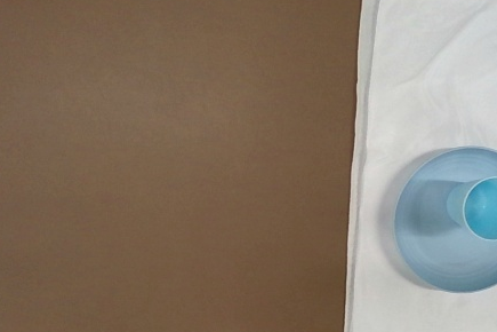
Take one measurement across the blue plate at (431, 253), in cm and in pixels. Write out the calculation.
True size ≈ 19.4 cm
Edges: (463, 148), (469, 291)
Size in pixels = √((469 − 463)² + (291 − 148)²) = 143 px
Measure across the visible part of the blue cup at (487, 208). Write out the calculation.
True size ≈ 7.8 cm
Edges: (487, 178), (487, 239)
Size in pixels = 239 − 178 = 61 px
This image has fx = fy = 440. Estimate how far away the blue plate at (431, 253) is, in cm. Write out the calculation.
Distance = focal length × true size ÷ size in pixels = 440 × 19.4 ÷ 143 = 59.7 cm
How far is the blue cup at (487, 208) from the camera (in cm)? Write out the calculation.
Distance = focal length × true size ÷ size in pixels = 440 × 7.8 ÷ 61 = 56.3 cm
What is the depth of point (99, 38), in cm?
58.0
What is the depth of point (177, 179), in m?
0.607
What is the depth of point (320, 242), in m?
0.618
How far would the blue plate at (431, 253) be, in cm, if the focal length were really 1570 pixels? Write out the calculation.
Distance = focal length × true size ÷ size in pixels = 1570 × 19.4 ÷ 143 = 213.0 cm
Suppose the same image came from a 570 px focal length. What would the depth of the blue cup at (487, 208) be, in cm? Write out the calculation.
Distance = focal length × true size ÷ size in pixels = 570 × 7.8 ÷ 61 = 72.9 cm
